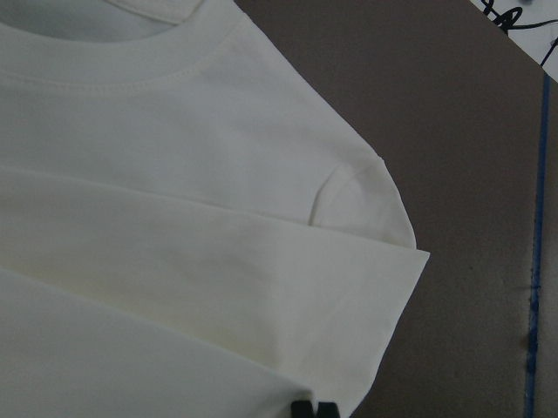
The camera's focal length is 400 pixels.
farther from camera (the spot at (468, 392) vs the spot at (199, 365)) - the spot at (468, 392)
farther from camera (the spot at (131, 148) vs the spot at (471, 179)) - the spot at (471, 179)
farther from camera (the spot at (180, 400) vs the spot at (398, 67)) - the spot at (398, 67)
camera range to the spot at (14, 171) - 15.7 centimeters
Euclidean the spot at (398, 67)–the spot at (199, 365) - 24.2 centimeters
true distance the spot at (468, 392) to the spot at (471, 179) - 14.9 centimeters
